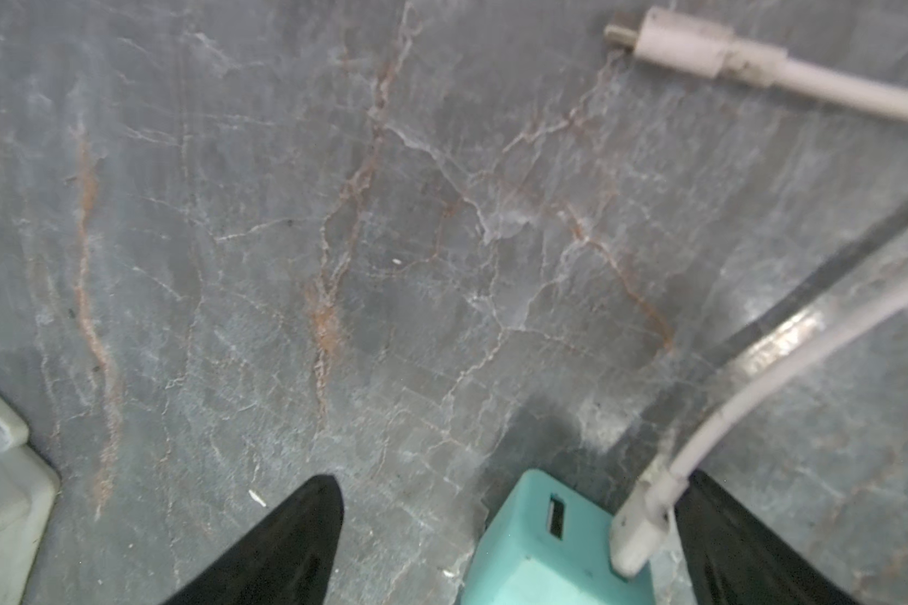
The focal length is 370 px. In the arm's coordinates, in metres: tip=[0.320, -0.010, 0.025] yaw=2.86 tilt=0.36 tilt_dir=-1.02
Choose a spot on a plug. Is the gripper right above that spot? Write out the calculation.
Plug: at (556, 546)
Spot straight below the gripper: (518, 447)
Gap right in the image ≈ 0.015 m
Gap up in the image ≈ -0.008 m
Image right, in the arm's axes = (cos(yaw), sin(yaw)) = (cos(2.86), sin(2.86)) = (-0.961, 0.278)
Image up, in the arm's axes = (-sin(yaw), cos(yaw)) = (-0.278, -0.961)
Move = gap right × image right + gap up × image up = 0.015 × (-0.961, 0.278) + (-0.008) × (-0.278, -0.961) = (-0.012, 0.012) m
New position = tip + move = (0.320, -0.010) + (-0.012, 0.012) = (0.308, 0.002) m
Distance to move = √((-0.012)² + 0.012²) = 0.017 m
Lined up (within 0.02 m)? 0.017 < 0.02, so yes
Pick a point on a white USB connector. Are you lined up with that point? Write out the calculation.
White USB connector: at (641, 528)
Spot straight below the gripper: (518, 447)
Gap right in the image ≈ 0.035 m
Gap up in the image ≈ -0.005 m
Image right, in the arm's axes = (cos(yaw), sin(yaw)) = (cos(2.86), sin(2.86)) = (-0.961, 0.278)
Image up, in the arm's axes = (-sin(yaw), cos(yaw)) = (-0.278, -0.961)
Move = gap right × image right + gap up × image up = 0.035 × (-0.961, 0.278) + (-0.005) × (-0.278, -0.961) = (-0.032, 0.015) m
New position = tip + move = (0.320, -0.010) + (-0.032, 0.015) = (0.288, 0.005) m
Distance to move = √((-0.032)² + 0.015²) = 0.035 m
Lined up (within 0.02 m)? 0.035 ≥ 0.02, so no
